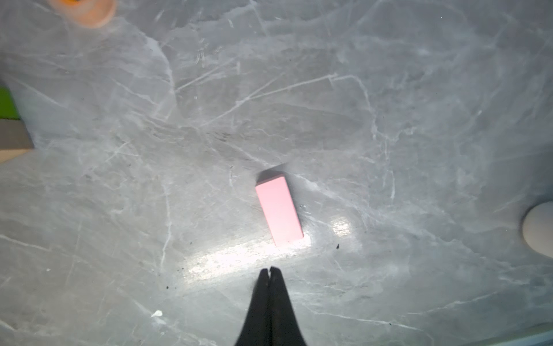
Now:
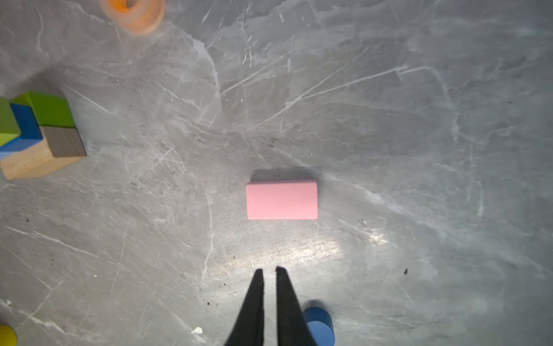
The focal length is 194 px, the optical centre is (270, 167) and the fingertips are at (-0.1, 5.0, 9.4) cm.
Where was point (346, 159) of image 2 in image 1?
[289, 153]
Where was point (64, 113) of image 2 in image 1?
[7, 104]
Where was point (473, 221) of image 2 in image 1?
[388, 203]
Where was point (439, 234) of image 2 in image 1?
[362, 214]
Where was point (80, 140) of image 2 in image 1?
[26, 133]
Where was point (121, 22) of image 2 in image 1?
[69, 14]
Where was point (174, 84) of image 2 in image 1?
[128, 80]
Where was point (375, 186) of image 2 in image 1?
[312, 176]
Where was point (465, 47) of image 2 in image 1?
[380, 61]
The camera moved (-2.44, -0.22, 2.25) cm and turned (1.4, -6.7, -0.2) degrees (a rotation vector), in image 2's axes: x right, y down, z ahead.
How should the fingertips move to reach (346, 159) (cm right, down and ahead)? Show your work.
Match in image 1: (289, 153)
Lens distortion: small
With the camera's turn undone = (289, 153) rotated by (-1.4, 6.7, 0.2) degrees = (312, 158)
Shift in x = 312 - 346 = -34 px
Pixels from centre = 312 - 270 = 42 px
Depth = (focal length · move right - pixels from centre · move ahead) / shift = (194 · (-2.44) - 42 · 2.25) / (-34) = (-473.36 - 94.5) / (-34) = -567.86 / (-34) = 16.7 cm
Right of the camera = (x - centre x) · depth / focal length = (346 - 270) · 16.7 / 194 = 6.5 cm
Down from the camera = (y - centre y) · depth / focal length = (159 - 167) · 16.7 / 194 = -0.7 cm
Offset = (right, down, depth) - fingertips = (6.5, -0.7, 16.7) - (-0.1, 5.0, 9.4) = (6.6, -5.7, 7.3) cm
Between the fingers? no
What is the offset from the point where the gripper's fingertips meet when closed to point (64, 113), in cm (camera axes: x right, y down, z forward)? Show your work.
Match in image 1: (7, 104)
Lens distortion: small
With the camera's turn undone = (7, 104) rotated by (-1.4, 6.7, 0.2) degrees = (64, 116)
Shift in y = 116 - 113 = 3 px, too small to triangulate
Estimated depth ≈ 19.5 cm
Right of the camera ≈ -20.7 cm
Down from the camera ≈ -5.1 cm
Offset = (right, down, depth) - fingertips = (-20.7, -5.1, 19.5) - (-0.1, 5.0, 9.4) = (-20.6, -10.1, 10.1) cm
Between the fingers? no
